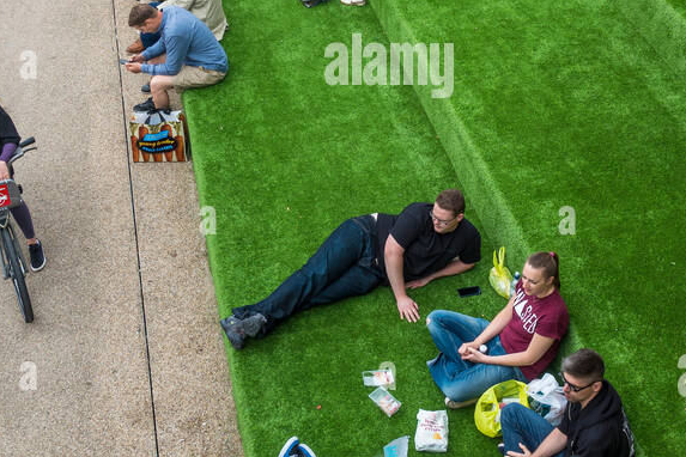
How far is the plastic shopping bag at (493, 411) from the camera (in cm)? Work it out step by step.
Edges: (523, 382), (478, 431)
True size: about 35.4 cm
Apparent size = sqrt((523 - 478)^2 + (431 - 382)^2) = 67 px
Focal length: about 1040 px
Distance = focal length * true size / apparent size = 1040 * 35.4 / 67 = 549.5 cm
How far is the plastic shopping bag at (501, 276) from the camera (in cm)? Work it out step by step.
Edges: (496, 249), (508, 299)
True size: about 31.3 cm
Apparent size = sqrt((508 - 496)^2 + (299 - 249)^2) = 51 px
Distance = focal length * true size / apparent size = 1040 * 31.3 / 51 = 638.3 cm
